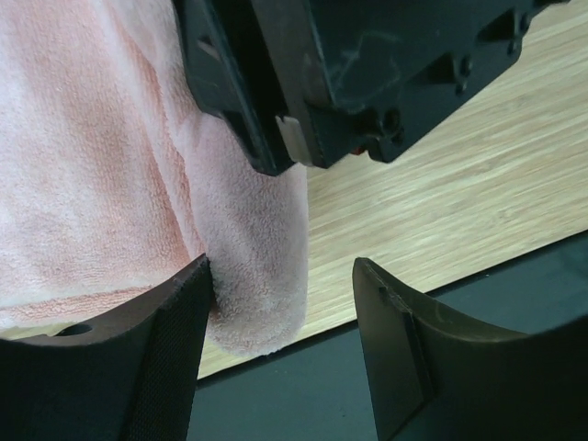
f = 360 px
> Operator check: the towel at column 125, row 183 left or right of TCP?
left
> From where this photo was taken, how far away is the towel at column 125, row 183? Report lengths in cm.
16.3 centimetres
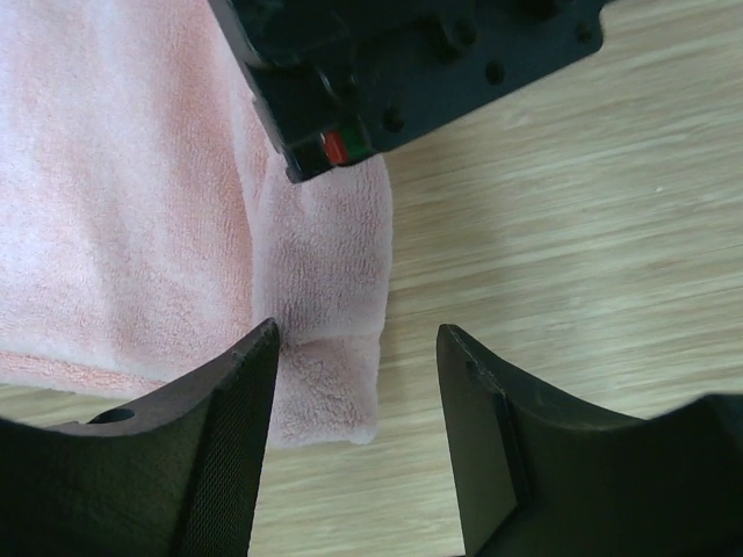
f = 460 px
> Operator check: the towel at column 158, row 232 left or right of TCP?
left
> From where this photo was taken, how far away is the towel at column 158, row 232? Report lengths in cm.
18.4 centimetres
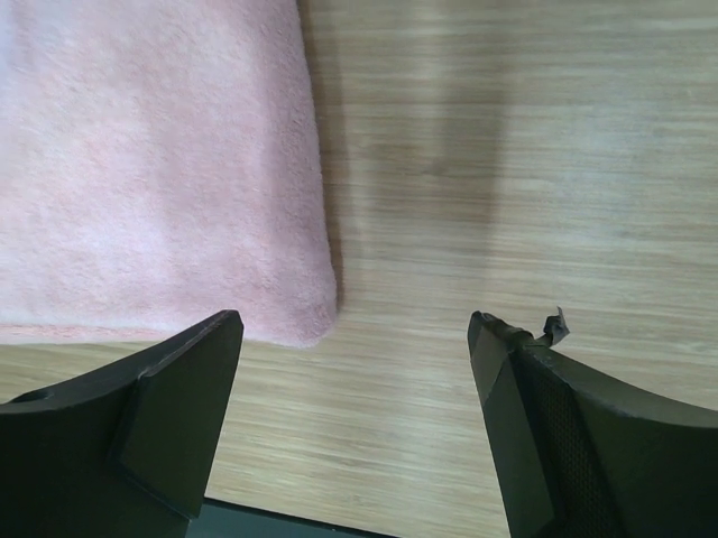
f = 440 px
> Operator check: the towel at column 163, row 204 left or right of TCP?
left
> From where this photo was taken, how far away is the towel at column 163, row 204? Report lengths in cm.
18.7 centimetres
